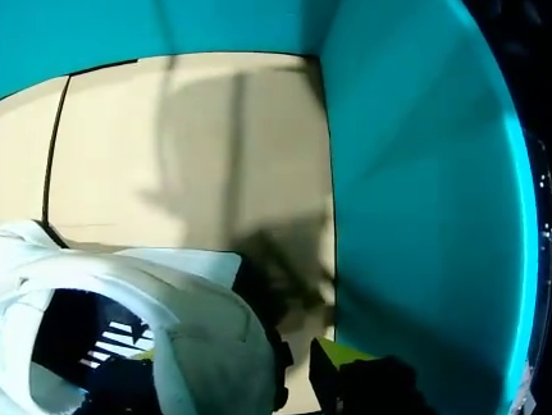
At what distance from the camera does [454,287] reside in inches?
2.65

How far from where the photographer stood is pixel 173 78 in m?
0.18

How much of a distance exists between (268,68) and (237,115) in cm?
4.9

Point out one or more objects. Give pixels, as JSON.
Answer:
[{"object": "shoe", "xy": [186, 359]}]

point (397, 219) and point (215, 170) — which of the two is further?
point (215, 170)

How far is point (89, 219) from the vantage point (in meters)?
0.16

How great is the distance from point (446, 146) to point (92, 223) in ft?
0.66

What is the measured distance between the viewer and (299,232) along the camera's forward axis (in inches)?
6.82

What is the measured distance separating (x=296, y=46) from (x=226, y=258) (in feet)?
0.54

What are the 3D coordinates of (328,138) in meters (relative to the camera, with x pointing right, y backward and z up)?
(0.037, -0.187, 0.049)

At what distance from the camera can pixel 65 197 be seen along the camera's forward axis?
0.16 meters

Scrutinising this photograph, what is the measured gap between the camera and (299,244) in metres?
0.17

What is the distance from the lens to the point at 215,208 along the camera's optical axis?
169 mm

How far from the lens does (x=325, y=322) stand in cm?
16.6

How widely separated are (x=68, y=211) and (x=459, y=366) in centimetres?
23.3

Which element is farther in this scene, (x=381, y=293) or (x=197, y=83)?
(x=197, y=83)

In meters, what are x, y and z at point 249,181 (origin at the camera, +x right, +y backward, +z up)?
(-0.017, -0.174, 0.017)

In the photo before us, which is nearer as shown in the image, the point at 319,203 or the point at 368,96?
the point at 368,96
